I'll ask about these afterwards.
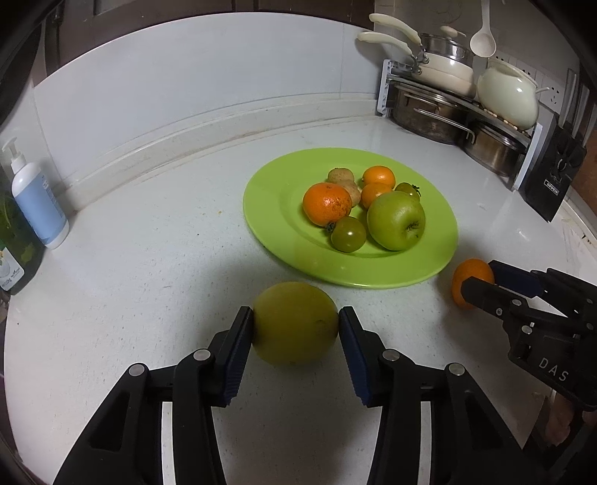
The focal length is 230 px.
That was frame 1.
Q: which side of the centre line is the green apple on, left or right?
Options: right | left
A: right
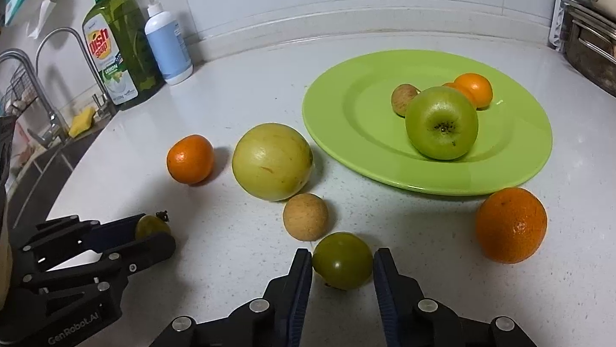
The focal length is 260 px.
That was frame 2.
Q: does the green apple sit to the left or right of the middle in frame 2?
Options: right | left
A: right
